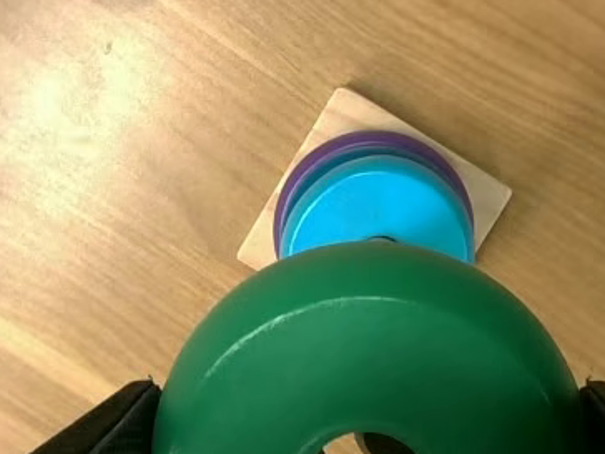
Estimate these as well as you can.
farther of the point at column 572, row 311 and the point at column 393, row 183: point at column 572, row 311
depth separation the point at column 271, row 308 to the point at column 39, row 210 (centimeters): 20.9
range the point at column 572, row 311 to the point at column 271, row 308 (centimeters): 23.9
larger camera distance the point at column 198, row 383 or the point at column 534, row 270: point at column 534, row 270
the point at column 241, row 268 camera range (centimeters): 29.0
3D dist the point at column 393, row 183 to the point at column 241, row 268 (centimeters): 10.9
